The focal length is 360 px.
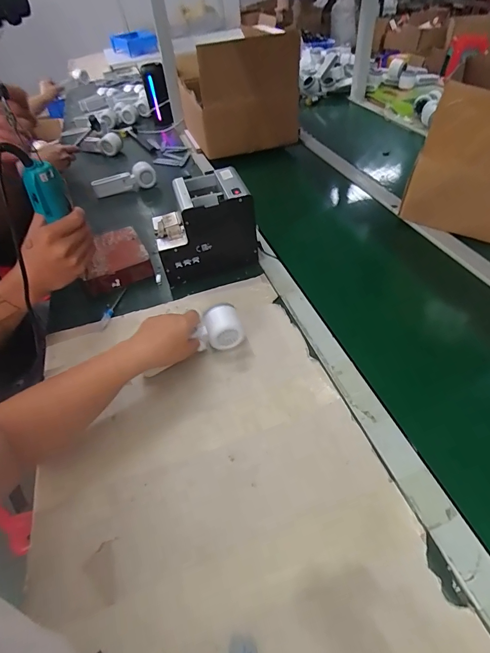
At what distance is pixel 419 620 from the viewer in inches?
12.94

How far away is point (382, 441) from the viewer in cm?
44.6

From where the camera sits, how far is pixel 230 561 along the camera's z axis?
381 millimetres

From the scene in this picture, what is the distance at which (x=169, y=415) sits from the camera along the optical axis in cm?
50.2

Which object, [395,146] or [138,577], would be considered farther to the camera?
[395,146]

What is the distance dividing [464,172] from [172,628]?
788 mm

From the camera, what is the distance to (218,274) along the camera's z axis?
705 millimetres

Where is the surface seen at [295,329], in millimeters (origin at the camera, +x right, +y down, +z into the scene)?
(81, 5, 579)

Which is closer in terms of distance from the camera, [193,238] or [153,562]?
[153,562]

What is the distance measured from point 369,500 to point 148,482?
257 millimetres

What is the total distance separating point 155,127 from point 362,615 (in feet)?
4.870

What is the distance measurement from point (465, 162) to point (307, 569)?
2.229 ft

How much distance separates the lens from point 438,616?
0.328m

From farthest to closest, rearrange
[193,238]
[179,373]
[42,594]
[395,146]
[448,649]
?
1. [395,146]
2. [193,238]
3. [179,373]
4. [42,594]
5. [448,649]

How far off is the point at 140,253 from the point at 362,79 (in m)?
1.159

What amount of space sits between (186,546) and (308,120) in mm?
1542

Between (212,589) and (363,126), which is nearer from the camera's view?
(212,589)

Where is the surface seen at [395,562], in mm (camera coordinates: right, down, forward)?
(149, 233, 357)

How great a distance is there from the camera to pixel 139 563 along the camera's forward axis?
0.383m

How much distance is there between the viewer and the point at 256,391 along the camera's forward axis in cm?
51.4

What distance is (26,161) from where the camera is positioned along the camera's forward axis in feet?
1.461

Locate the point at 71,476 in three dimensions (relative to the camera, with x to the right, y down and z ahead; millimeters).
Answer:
(-217, 187, 450)

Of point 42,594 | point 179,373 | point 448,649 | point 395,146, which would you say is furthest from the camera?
point 395,146
